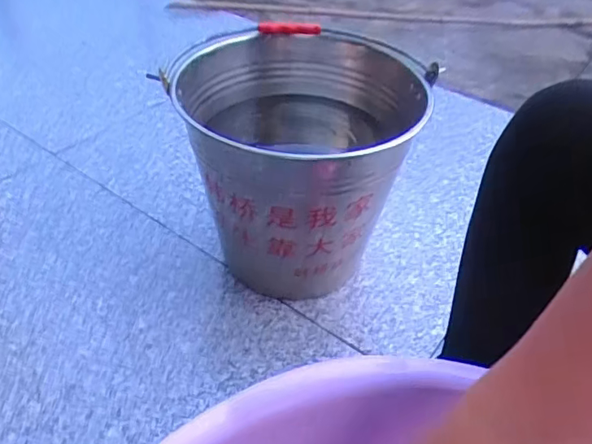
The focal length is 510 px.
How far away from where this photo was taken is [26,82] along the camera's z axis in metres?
1.14

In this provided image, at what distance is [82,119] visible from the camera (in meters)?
1.04

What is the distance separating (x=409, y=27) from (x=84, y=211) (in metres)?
0.97

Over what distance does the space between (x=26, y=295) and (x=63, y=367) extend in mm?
141

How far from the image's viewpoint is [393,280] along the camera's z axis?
79.8 centimetres

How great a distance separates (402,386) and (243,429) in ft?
0.46

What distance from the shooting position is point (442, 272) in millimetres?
807

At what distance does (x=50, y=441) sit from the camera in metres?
0.59

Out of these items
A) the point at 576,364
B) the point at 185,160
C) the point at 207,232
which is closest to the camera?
the point at 576,364

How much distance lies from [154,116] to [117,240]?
1.170ft

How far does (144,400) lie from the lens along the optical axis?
0.64m

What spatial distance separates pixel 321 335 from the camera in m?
0.72

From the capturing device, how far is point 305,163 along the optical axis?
530mm

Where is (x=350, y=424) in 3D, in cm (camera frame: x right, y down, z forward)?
(4.7, 17.8, 45.2)

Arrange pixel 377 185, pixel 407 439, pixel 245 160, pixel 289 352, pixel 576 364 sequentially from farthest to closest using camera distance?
pixel 289 352, pixel 377 185, pixel 245 160, pixel 407 439, pixel 576 364

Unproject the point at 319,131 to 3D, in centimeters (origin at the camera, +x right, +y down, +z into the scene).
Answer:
(3.8, -15.0, 85.0)

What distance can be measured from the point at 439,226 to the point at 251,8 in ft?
2.77

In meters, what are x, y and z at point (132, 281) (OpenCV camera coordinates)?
(-0.243, 0.089, 0.765)

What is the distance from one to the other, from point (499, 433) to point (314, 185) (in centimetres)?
34.0

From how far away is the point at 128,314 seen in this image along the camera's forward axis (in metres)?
0.73

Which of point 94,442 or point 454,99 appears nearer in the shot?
point 94,442

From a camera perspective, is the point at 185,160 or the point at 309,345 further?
the point at 185,160
